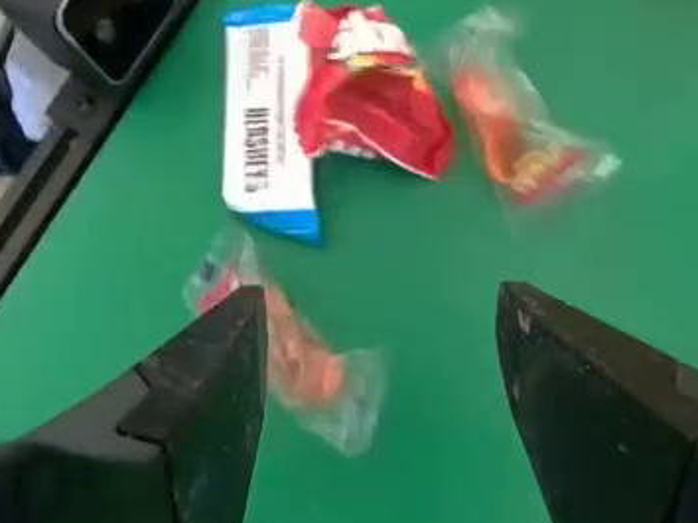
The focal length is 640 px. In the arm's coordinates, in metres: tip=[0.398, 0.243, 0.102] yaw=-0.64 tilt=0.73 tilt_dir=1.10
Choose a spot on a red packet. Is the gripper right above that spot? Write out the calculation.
Red packet: at (371, 117)
Spot straight below the gripper: (398, 375)
Offset right in the picture ≈ -0.004 m
Offset up in the picture ≈ 0.076 m
Picture right, in the arm's axes = (cos(yaw), sin(yaw)) = (cos(-0.64), sin(-0.64)) = (0.802, -0.597)
Picture up, in the arm's axes = (-sin(yaw), cos(yaw)) = (0.597, 0.802)
Move = offset right × picture right + offset up × picture up = -0.004 × (0.802, -0.597) + 0.076 × (0.597, 0.802) = (0.042, 0.063) m
New position = tip + move = (0.398, 0.243) + (0.042, 0.063) = (0.440, 0.306) m
Length of the move = √(0.042² + 0.063²) = 0.076 m
Lined up (within 0.02 m)? 0.076 ≥ 0.02, so no
